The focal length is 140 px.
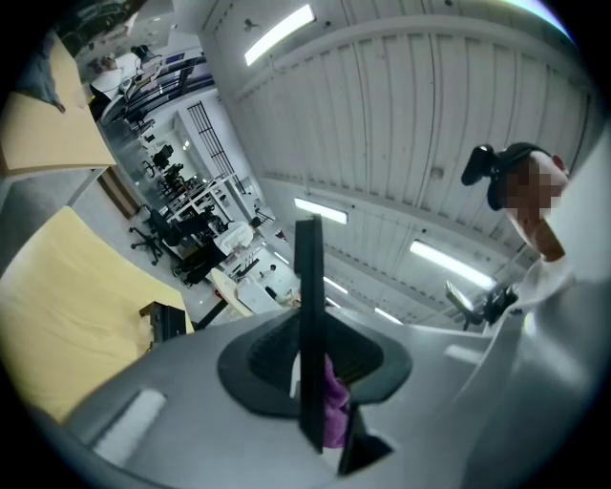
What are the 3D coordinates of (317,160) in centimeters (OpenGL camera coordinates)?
(17.8, 125.6, -209.0)

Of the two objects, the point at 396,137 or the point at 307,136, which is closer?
the point at 396,137

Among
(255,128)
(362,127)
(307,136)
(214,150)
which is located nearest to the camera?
(362,127)

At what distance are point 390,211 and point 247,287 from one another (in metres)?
1.882

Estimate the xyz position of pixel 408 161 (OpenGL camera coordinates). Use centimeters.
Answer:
(108.7, 84.3, -123.5)

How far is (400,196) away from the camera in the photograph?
5.127ft

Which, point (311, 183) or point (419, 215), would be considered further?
point (311, 183)

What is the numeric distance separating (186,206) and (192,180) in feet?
19.046

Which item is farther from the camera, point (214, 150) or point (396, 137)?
point (214, 150)

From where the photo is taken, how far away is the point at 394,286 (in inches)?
106.53

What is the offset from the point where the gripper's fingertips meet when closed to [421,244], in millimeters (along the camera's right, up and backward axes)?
(1319, 15, -1290)

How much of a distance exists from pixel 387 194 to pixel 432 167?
2.162ft

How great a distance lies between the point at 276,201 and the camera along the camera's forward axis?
3964mm

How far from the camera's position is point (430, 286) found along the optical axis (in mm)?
2084

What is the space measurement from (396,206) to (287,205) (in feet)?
8.837

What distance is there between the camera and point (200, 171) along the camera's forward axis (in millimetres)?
6397

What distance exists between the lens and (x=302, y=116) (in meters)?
1.664

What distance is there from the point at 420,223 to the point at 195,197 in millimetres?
3706

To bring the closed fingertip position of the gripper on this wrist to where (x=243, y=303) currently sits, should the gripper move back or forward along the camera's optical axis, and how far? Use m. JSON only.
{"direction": "forward", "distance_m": 1.213}

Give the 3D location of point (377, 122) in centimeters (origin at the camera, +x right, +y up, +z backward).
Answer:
(74.5, 123.4, -116.2)

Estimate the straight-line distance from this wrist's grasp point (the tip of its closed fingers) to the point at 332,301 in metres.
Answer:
5.717

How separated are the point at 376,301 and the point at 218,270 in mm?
4267

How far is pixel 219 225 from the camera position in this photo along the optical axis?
279.0 centimetres

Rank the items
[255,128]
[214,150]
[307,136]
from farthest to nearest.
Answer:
[214,150], [255,128], [307,136]

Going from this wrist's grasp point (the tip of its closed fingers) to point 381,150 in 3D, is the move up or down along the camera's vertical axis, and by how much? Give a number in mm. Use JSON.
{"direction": "up", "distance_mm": 1068}

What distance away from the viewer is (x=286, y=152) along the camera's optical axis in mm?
2378

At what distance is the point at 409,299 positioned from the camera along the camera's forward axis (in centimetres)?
274.5
